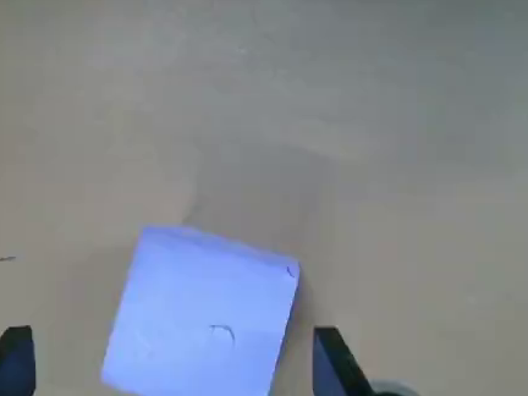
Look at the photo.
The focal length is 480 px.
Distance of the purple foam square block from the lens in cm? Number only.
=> 17.2
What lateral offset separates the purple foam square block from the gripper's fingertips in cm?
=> 0.9 to the right
